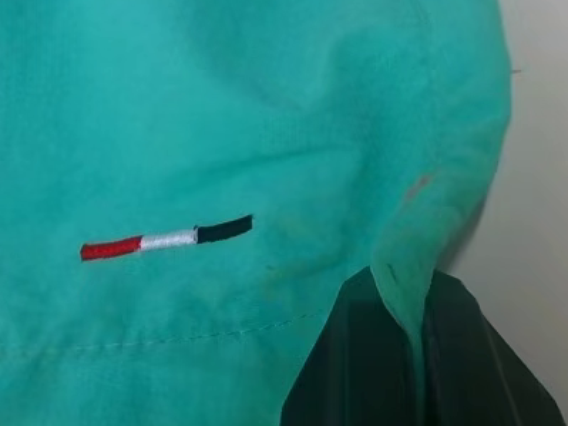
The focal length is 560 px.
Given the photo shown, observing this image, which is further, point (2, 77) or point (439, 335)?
point (2, 77)

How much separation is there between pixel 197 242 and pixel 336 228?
2.8 cm

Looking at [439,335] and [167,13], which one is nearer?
[439,335]

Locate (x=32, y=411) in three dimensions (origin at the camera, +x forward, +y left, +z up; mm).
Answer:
(104, 45, -36)

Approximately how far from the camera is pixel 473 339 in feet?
0.222

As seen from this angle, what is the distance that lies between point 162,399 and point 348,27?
83mm

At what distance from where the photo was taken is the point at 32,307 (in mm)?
116

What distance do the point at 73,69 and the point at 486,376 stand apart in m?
0.121

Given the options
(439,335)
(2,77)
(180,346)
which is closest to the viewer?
(439,335)

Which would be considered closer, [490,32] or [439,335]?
[439,335]

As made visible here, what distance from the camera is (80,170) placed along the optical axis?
13.1 cm

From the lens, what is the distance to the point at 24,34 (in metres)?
0.148

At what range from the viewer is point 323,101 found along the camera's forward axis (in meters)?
0.112

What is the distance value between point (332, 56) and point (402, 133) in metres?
0.024

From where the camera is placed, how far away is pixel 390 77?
11.1 centimetres

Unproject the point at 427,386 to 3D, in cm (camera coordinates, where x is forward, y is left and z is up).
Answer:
(6.5, -1.7, -2.1)

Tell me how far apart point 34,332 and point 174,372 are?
3.2cm

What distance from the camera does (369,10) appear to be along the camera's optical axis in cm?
12.2

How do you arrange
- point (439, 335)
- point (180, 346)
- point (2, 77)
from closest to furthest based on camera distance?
point (439, 335), point (180, 346), point (2, 77)

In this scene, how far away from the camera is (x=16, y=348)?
4.41 inches

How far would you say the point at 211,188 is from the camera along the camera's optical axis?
4.53 inches

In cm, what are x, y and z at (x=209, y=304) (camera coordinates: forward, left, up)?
(10.3, 1.3, -1.6)

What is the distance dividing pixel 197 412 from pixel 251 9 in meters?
0.090
